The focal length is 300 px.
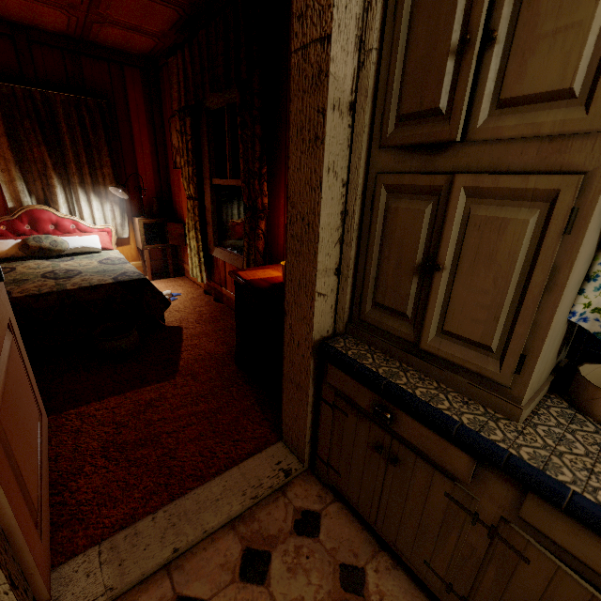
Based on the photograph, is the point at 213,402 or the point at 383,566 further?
the point at 213,402

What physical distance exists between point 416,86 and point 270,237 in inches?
73.0

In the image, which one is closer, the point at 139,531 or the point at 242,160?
the point at 139,531

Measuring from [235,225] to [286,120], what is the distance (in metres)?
1.31

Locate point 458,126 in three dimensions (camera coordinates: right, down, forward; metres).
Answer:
(0.44, -0.49, 0.84)

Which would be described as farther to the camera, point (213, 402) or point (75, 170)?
point (75, 170)

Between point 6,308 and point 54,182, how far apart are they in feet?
10.1

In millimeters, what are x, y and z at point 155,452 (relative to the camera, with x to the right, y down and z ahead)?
(-823, 860, 1704)

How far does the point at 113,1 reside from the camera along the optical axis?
8.93 ft

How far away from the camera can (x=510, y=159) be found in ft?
2.62

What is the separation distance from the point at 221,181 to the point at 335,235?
8.05 ft

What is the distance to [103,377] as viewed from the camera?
2.31 metres

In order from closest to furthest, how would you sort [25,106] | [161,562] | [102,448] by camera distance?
[161,562]
[102,448]
[25,106]

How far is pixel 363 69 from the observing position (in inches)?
41.3

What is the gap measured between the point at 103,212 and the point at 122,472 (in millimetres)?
3782

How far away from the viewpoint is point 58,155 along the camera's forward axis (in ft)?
12.2

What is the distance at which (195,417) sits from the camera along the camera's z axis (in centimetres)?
197

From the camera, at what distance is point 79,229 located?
397 cm

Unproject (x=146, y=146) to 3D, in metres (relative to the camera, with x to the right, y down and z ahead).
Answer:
(-2.20, -2.20, 4.29)

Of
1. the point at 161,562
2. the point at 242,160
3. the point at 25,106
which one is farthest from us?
the point at 25,106

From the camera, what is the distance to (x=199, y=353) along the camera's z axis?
269 cm

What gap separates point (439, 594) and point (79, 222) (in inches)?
193

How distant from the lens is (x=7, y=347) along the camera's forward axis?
1347 millimetres
